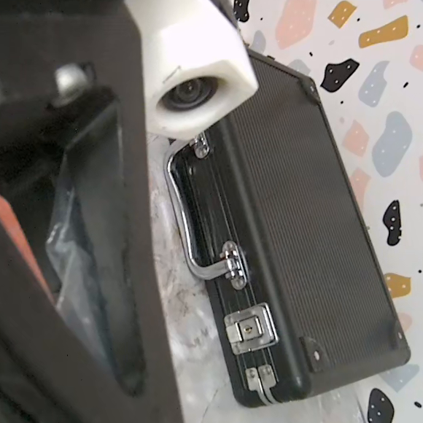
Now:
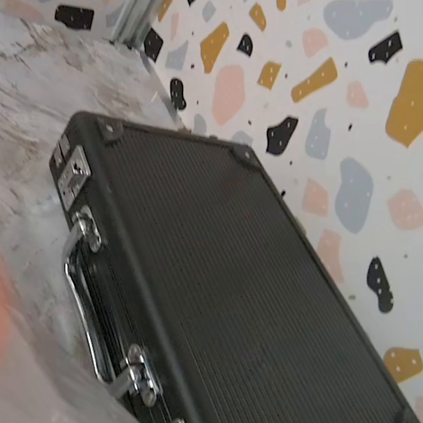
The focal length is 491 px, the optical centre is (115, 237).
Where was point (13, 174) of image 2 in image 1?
hidden
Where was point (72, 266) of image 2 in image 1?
[172, 165]
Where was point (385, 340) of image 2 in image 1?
[386, 266]
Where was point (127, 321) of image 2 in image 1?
[226, 222]
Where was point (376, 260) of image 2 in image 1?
[396, 203]
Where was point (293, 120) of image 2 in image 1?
[354, 64]
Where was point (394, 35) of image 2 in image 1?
out of view
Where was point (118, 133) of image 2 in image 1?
hidden
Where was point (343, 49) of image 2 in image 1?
[419, 11]
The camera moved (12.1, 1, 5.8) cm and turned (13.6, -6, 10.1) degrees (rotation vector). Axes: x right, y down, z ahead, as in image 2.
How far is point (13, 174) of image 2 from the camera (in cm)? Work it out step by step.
In image 1: hidden, so can't triangulate
Estimated depth ~ 39.7 cm
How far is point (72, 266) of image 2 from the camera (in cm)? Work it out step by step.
In image 1: (172, 165)
Lens distortion: small, but non-square pixels can throw off triangulation
Estimated depth ~ 35.3 cm
